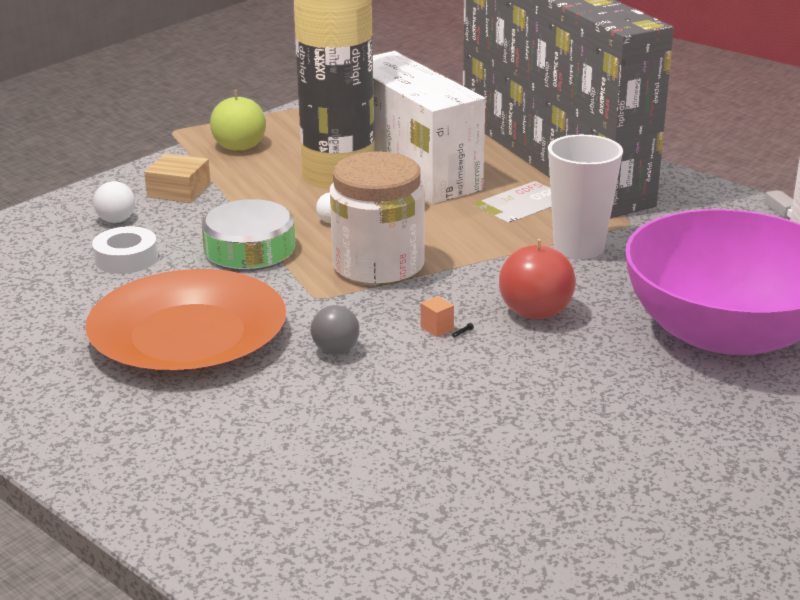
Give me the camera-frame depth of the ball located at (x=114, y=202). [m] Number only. 1.28
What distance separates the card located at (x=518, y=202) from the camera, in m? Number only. 1.33
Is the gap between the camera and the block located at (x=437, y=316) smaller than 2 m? yes
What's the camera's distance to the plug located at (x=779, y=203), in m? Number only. 1.30
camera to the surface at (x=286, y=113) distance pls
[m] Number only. 1.55
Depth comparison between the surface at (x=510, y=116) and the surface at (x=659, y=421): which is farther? surface at (x=510, y=116)
